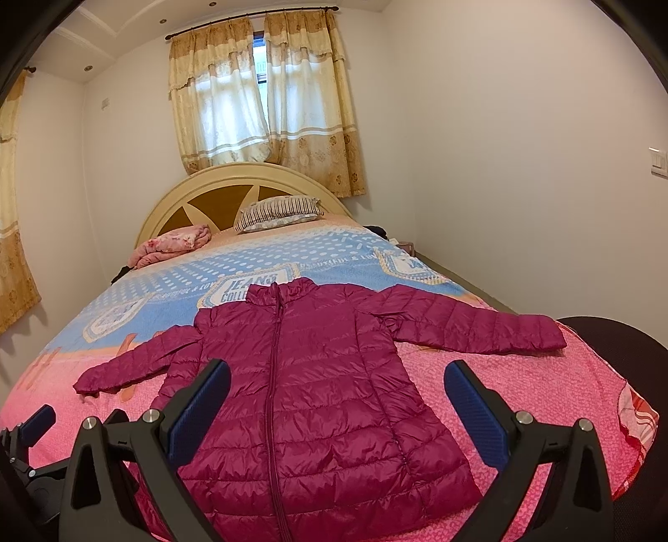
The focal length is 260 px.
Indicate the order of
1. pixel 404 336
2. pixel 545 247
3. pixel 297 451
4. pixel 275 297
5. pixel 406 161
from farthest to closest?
pixel 406 161, pixel 545 247, pixel 275 297, pixel 404 336, pixel 297 451

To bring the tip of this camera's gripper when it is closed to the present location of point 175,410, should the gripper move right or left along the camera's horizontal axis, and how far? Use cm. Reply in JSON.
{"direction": "left", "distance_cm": 5.6}

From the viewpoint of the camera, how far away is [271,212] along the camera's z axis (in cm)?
167.3

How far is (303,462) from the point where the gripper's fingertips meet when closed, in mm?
196

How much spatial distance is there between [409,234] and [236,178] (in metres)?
1.591

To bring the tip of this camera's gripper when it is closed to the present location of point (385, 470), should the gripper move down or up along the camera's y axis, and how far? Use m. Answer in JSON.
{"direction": "down", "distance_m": 0.158}

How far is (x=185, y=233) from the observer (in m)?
1.429

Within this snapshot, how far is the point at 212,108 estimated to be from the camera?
1.516 metres

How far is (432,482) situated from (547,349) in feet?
0.962

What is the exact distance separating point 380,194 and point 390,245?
1.273 metres

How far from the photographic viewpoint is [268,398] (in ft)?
1.097

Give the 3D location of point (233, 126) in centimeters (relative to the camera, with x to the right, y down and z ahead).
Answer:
(-82.7, -129.7, 162.9)

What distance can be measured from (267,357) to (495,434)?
0.410m

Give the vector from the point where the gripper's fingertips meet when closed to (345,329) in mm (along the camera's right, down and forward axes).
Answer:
(15, 38, 345)

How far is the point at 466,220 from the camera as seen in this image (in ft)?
5.293

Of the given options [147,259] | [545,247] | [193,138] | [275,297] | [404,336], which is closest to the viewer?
[404,336]

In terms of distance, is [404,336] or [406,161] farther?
[406,161]

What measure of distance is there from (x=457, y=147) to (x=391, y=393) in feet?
5.830

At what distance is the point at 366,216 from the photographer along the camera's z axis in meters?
2.173

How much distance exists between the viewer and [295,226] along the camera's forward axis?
158.5cm

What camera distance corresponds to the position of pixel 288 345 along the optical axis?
0.458 meters

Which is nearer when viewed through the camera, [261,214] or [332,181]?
[261,214]

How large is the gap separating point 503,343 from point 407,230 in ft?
6.748

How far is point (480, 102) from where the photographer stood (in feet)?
3.679

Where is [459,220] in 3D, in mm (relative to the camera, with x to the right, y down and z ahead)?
(887, -496, 1680)

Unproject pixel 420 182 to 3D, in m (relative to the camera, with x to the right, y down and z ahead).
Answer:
(0.717, -0.916, 2.007)

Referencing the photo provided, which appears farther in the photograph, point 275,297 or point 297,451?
point 275,297
